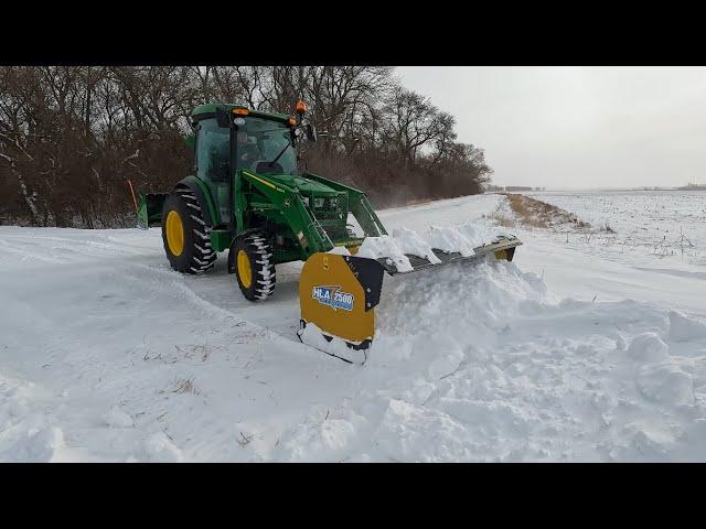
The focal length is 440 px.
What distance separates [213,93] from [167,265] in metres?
17.1

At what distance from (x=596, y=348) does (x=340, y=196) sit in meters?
3.53

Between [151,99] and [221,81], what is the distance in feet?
11.9

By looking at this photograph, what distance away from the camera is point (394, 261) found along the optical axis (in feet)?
12.3

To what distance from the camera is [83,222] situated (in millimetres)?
18938

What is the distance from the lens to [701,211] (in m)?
23.6

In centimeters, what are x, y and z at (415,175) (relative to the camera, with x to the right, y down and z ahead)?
(649, -925, 4606)

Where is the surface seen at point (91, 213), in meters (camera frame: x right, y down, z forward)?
(-11.09, -2.17, 18.72)

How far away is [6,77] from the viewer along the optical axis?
1833 centimetres

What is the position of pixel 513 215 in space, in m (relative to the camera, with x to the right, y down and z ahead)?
(7.40, -2.26, 20.39)

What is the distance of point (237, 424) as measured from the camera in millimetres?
2732

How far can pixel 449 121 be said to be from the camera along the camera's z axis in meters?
53.5

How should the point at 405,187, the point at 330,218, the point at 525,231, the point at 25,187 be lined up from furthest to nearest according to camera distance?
the point at 405,187, the point at 25,187, the point at 525,231, the point at 330,218

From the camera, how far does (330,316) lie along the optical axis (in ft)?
12.7

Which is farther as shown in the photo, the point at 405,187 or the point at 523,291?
the point at 405,187

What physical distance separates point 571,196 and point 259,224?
56546 millimetres

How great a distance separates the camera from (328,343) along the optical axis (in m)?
3.84

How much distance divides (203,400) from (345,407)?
0.98 meters

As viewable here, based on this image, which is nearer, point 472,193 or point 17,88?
point 17,88

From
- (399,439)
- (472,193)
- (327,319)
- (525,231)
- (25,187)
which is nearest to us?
(399,439)

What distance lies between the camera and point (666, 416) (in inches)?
93.1

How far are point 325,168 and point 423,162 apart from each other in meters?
31.1

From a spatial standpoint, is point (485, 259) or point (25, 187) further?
point (25, 187)
